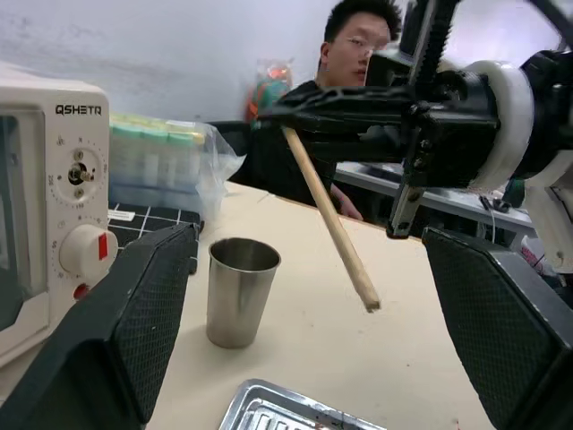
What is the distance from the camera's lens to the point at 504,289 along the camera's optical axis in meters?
0.07

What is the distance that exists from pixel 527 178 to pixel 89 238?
0.27m

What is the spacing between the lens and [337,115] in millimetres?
159

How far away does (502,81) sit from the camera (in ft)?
0.51

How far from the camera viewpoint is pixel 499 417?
2.66 inches

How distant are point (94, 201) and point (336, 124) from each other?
18.5cm

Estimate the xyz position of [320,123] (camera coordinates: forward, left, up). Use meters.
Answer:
(0.159, -0.018, 0.042)

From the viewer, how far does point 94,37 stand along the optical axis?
648 mm

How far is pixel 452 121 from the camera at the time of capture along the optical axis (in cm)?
14.8

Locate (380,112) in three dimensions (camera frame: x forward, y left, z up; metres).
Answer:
(0.163, -0.046, 0.049)

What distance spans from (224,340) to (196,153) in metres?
0.31

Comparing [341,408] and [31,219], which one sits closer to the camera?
[31,219]

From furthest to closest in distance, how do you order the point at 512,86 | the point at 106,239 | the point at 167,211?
the point at 167,211 → the point at 106,239 → the point at 512,86

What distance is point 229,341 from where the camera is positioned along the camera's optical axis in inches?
12.09

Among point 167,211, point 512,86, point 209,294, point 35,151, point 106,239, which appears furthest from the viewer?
point 167,211

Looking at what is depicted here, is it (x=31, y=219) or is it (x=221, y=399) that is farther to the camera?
(x=221, y=399)

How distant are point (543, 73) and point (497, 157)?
4.6 cm

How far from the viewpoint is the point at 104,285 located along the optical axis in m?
0.07

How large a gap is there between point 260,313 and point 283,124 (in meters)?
0.20

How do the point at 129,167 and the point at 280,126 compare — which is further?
the point at 129,167

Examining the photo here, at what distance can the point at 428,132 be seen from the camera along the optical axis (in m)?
0.15

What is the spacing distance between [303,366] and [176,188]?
0.34 m

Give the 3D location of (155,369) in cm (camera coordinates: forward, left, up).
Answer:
(7.1, 2.6, -3.1)
